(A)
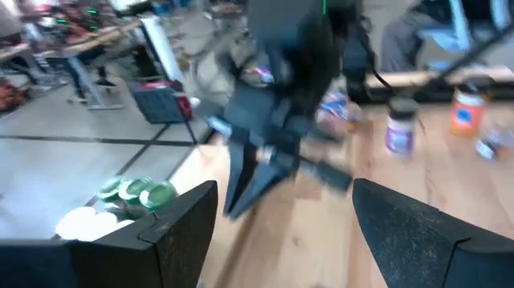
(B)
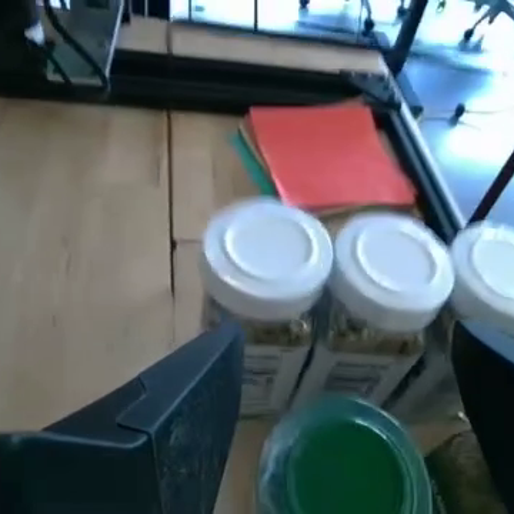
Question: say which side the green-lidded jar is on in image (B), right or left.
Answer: right

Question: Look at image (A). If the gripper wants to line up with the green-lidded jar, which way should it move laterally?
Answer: left

